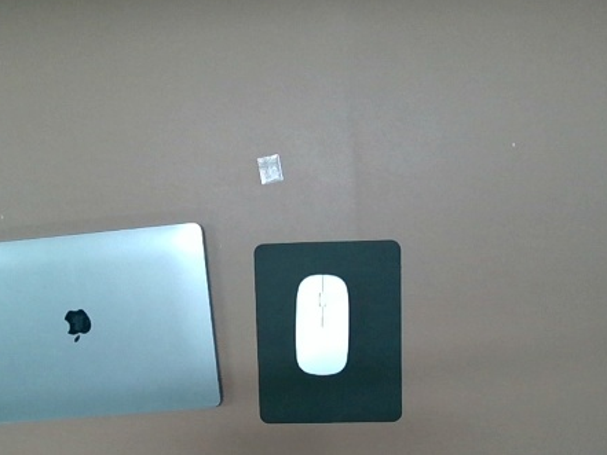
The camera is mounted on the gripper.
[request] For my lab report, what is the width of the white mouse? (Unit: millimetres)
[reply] roughly 59 mm
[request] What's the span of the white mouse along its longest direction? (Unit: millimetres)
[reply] roughly 113 mm
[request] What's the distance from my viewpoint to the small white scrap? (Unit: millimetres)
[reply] roughly 592 mm
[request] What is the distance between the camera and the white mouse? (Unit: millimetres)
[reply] roughly 600 mm
